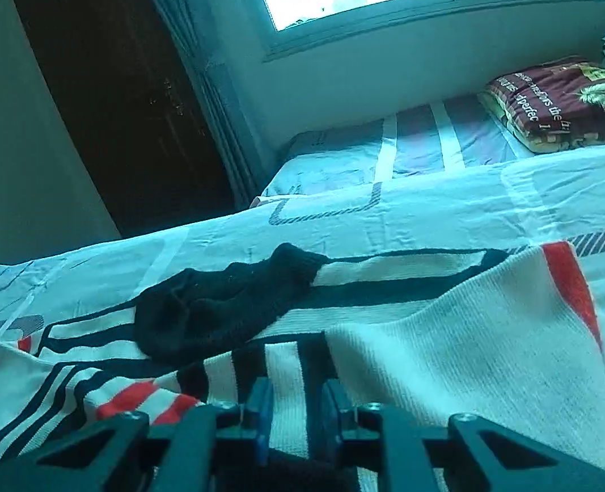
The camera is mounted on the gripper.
distance camera the point at (386, 172)
1. 119.4 centimetres
2. 200.4 centimetres
Answer: 1. 119.4 centimetres
distance camera the point at (65, 287)
1. 67.2 centimetres
2. 99.1 centimetres
3. 45.6 centimetres
Answer: 3. 45.6 centimetres
distance camera the point at (309, 111)
1. 119.2 centimetres
2. 417.7 centimetres
3. 181.1 centimetres
4. 275.0 centimetres
Answer: 3. 181.1 centimetres
distance camera the point at (355, 194)
1. 19.9 centimetres
2. 39.7 centimetres
3. 79.2 centimetres
Answer: 2. 39.7 centimetres
distance camera the point at (126, 53)
1. 374.1 centimetres
2. 180.2 centimetres
3. 86.8 centimetres
Answer: 2. 180.2 centimetres
distance camera the point at (584, 88)
1. 149.0 centimetres
2. 63.7 centimetres
3. 97.4 centimetres
Answer: 3. 97.4 centimetres
Camera-to-point at (370, 72) range?
1. 167.5 centimetres
2. 333.3 centimetres
3. 1320.0 centimetres
4. 663.3 centimetres
Answer: 1. 167.5 centimetres
